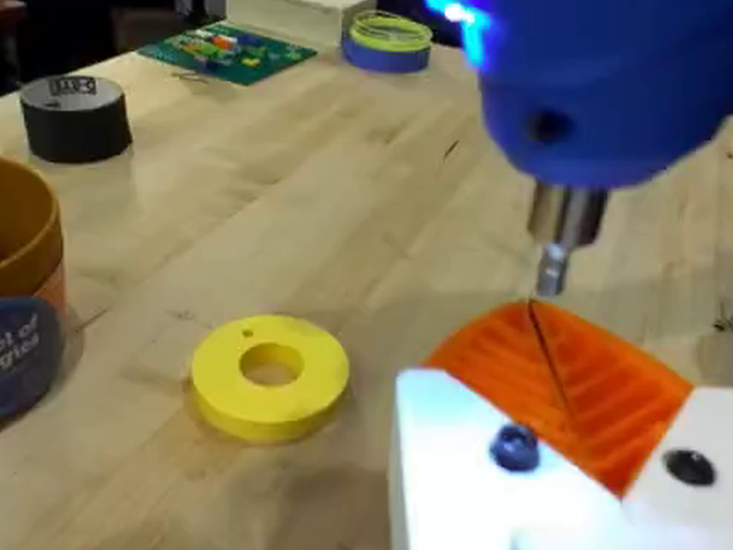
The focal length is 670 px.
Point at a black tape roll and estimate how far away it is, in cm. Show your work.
Pixel: (74, 119)
Endpoints: (25, 127), (125, 110)
Size in pixels = sqrt((125 - 25)^2 + (127 - 110)^2) = 101 px
True size: about 8.4 cm
Depth = focal length * true size / size in pixels = 670 * 8.4 / 101 = 55.7 cm
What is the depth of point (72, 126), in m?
0.57
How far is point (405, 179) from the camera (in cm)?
62.7
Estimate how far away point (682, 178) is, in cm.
69.7
